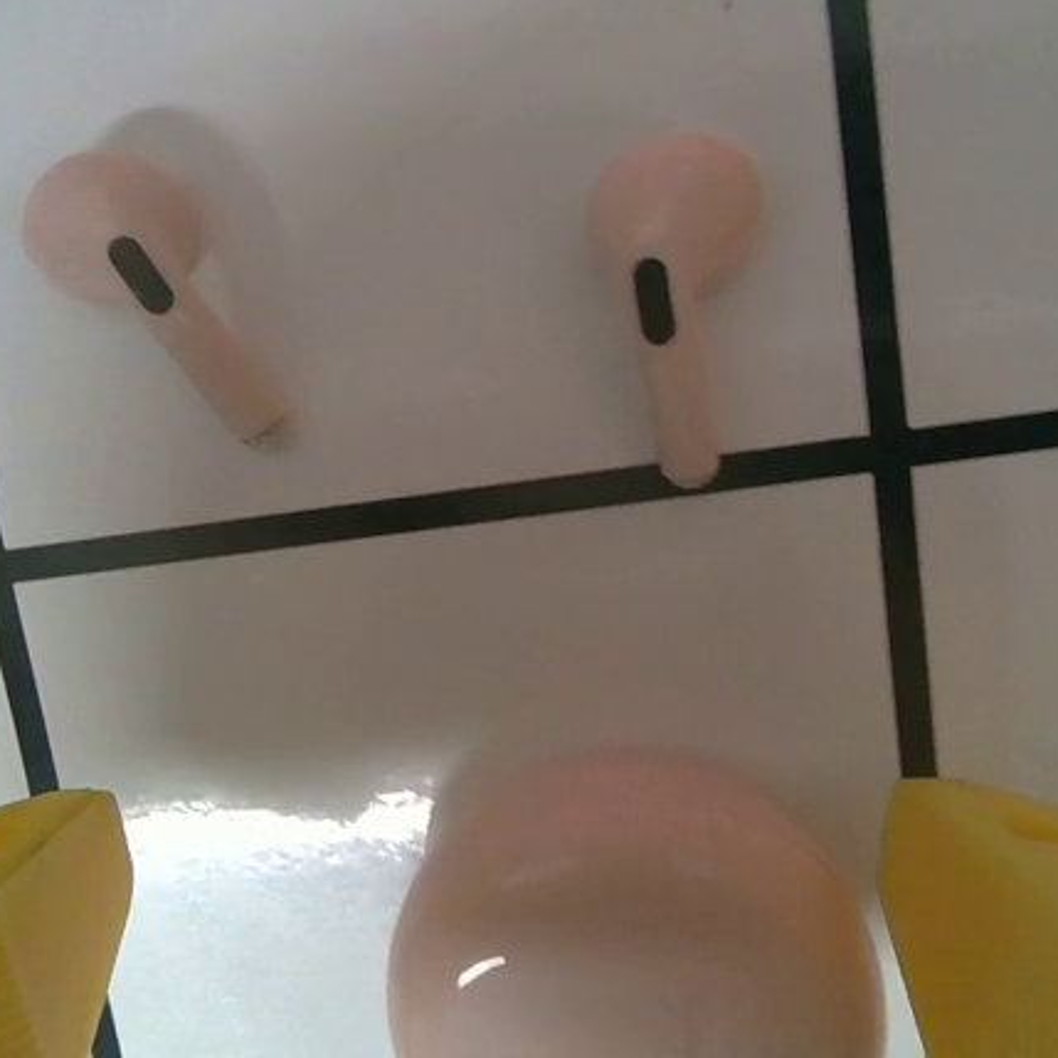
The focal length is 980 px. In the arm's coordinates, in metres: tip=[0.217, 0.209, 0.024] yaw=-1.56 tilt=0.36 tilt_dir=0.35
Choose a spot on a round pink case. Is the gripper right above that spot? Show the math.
Round pink case: at (630, 911)
Going straight down, the gripper lands at: (517, 767)
Error right in the image ≈ 0.013 m
Error up in the image ≈ -0.016 m
Image right, in the arm's axes = (cos(yaw), sin(yaw)) = (cos(-1.56), sin(-1.56)) = (0.011, -1.000)
Image up, in the arm's axes = (-sin(yaw), cos(yaw)) = (1.000, 0.011)
Move = error right × image right + error up × image up = 0.013 × (0.011, -1.000) + (-0.016) × (1.000, 0.011) = (-0.016, -0.013) m
Goal = tip + move = (0.217, 0.209) + (-0.016, -0.013) = (0.201, 0.196) m
Distance to move = √((-0.016)² + (-0.013)²) = 0.021 m
Lined up (within 0.02 m)? 0.021 ≥ 0.02, so no
